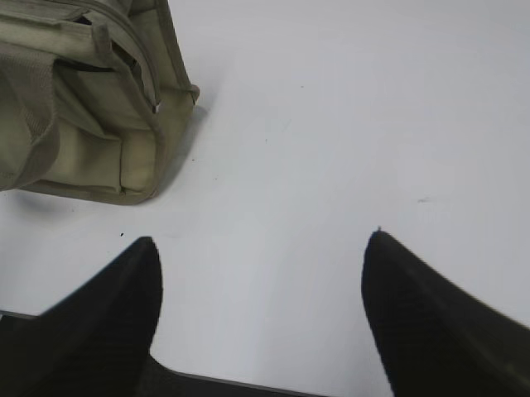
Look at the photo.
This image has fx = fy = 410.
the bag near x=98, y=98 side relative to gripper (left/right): Left.
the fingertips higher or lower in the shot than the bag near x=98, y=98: Lower.
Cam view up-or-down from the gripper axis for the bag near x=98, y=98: Up.
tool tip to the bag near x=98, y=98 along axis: 17 centimeters.
